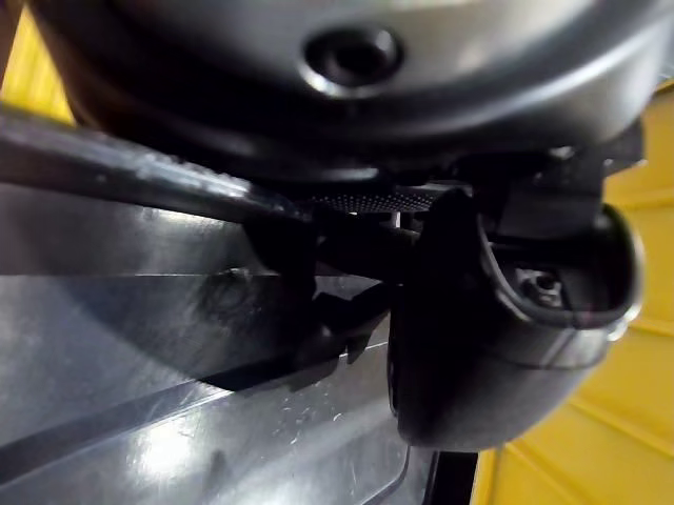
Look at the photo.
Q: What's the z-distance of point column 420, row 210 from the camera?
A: Roughly 8.5 cm
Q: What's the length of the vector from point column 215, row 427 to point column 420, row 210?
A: Roughly 8.1 cm
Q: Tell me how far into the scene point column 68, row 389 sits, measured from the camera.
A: Roughly 6.1 cm
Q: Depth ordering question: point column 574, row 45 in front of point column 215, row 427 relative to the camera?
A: Yes
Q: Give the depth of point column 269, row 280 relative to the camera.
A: Roughly 8.9 cm
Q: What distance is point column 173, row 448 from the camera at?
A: Roughly 7.9 cm
